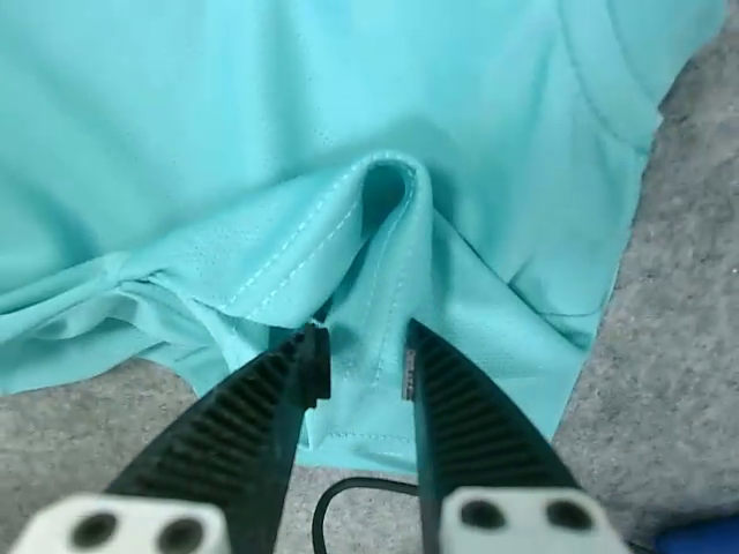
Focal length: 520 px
**Question:** So is the spot at x=732, y=61 further from the camera than 25 centimeters, would you say?
**Answer:** No

**Question:** Estimate the distance between the camera and the spot at x=449, y=429.
**Answer:** 9.4 centimeters

**Question:** Distance of the spot at x=551, y=380 relative to the spot at x=637, y=464?
**Answer:** 5.5 centimeters

**Question:** How far back from the lens is the spot at x=641, y=434?
**Answer:** 17.1 centimeters

**Question:** Of the spot at x=637, y=464 and the spot at x=574, y=67, which has the smaller depth?
**Answer:** The spot at x=574, y=67

**Question:** quick q: the spot at x=551, y=380 under 27 centimeters from the cam?
**Answer:** Yes

**Question:** At what distance from the camera does the spot at x=534, y=502 appear?
**Answer:** 7.7 centimeters

